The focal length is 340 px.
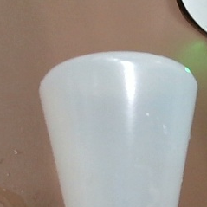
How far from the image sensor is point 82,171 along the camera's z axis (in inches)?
5.09

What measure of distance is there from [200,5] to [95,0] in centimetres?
17.2

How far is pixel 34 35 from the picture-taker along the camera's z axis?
389mm

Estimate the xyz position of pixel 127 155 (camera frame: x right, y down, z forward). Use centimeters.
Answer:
(0.9, 2.0, 12.5)

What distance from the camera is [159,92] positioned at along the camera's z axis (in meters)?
0.129

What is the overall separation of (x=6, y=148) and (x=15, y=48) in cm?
10.9

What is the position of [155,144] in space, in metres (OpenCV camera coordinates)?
(0.020, 0.016, 0.128)

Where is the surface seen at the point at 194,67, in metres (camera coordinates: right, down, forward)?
(0.141, -0.056, 0.512)

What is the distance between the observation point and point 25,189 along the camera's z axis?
0.316 m

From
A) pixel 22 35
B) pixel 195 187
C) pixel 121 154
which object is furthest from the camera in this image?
pixel 195 187

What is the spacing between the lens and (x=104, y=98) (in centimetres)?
12.5

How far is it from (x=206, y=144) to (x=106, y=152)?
36.6 centimetres

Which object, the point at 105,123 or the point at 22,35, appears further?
the point at 22,35

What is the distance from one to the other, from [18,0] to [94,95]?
0.306 metres

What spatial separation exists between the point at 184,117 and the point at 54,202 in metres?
0.222

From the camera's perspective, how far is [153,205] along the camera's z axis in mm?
127

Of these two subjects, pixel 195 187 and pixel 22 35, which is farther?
pixel 195 187

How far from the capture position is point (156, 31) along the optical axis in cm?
49.7

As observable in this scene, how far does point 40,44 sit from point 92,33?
0.245ft

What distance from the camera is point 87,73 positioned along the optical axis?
0.415 feet

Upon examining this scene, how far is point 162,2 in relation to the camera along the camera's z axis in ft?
1.742

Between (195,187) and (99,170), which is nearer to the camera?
(99,170)

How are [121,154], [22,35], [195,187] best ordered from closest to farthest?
[121,154] < [22,35] < [195,187]
